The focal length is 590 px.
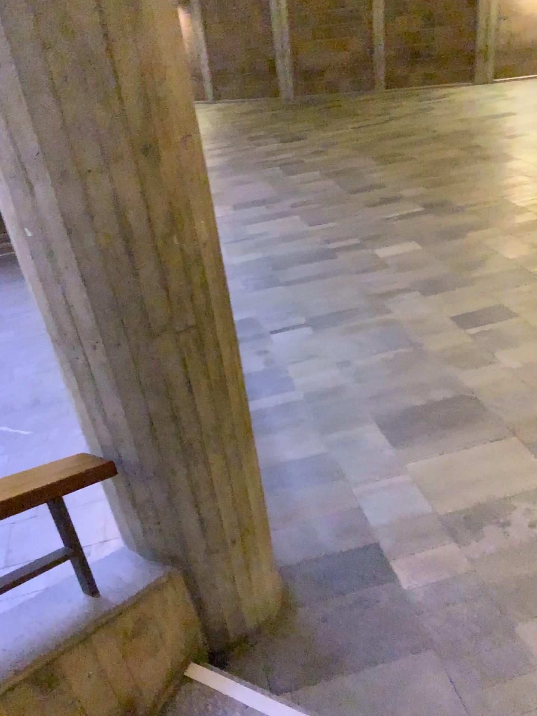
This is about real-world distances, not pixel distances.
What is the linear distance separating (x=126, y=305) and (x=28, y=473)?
0.49 meters

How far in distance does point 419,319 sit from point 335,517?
1903 millimetres

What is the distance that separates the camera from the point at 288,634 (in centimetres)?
223

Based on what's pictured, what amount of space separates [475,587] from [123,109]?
2.10 metres

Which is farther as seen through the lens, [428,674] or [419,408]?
[419,408]

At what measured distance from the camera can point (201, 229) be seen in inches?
58.3

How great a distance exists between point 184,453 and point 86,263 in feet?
2.03

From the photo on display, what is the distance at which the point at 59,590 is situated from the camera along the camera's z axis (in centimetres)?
171

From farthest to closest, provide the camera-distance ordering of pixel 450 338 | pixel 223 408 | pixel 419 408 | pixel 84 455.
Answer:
pixel 450 338 > pixel 419 408 > pixel 223 408 > pixel 84 455

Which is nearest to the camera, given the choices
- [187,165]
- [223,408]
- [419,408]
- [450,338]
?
[187,165]

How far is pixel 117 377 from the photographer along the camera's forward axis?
1.54 metres

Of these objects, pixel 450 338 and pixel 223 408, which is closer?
pixel 223 408

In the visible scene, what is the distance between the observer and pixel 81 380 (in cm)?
160

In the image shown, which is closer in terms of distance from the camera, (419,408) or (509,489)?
(509,489)

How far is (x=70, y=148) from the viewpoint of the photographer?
1.24 m

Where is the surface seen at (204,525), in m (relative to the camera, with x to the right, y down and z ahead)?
(-0.20, 0.55, 1.87)

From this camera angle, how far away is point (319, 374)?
12.2 ft

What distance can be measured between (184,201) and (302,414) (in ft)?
7.00

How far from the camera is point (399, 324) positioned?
4.11 meters

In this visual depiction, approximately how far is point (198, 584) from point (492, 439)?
5.70ft

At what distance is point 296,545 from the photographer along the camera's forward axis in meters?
2.59

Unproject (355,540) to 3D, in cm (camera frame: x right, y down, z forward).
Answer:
(38, 82, 257)

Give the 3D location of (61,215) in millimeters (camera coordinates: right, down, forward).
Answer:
(-456, -299, 1317)
